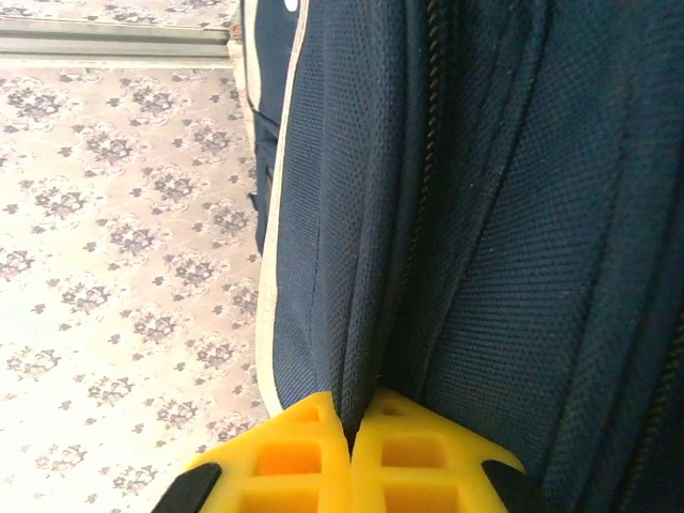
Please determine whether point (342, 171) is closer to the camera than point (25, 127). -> yes
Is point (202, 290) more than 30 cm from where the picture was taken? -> yes
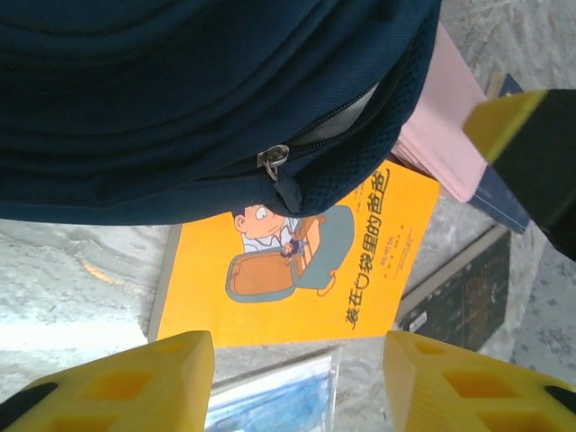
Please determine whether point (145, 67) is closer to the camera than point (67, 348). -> yes
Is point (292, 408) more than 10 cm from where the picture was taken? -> yes
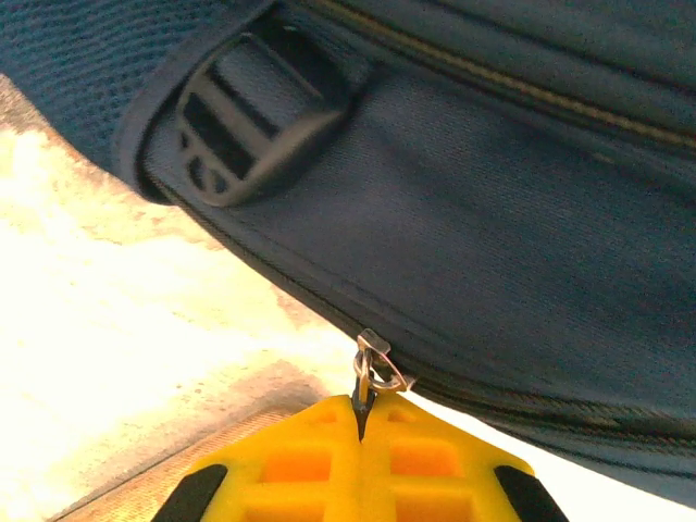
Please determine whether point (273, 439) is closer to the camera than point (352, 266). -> yes
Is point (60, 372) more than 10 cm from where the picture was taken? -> yes
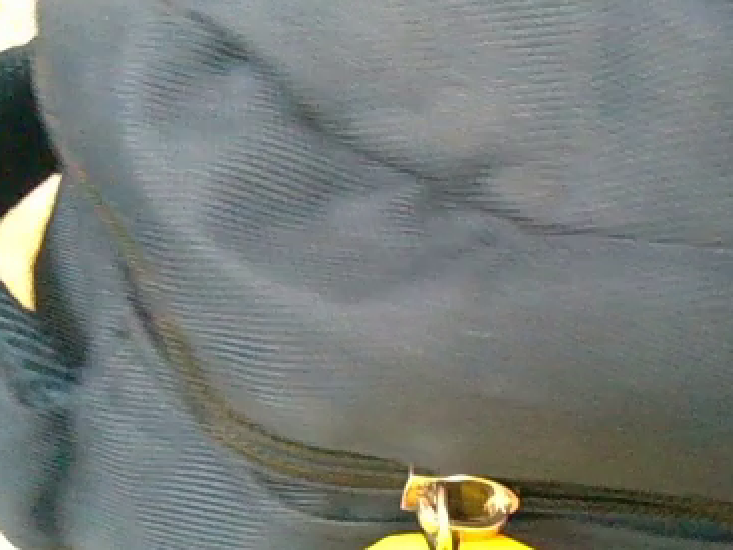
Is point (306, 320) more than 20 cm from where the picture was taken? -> no
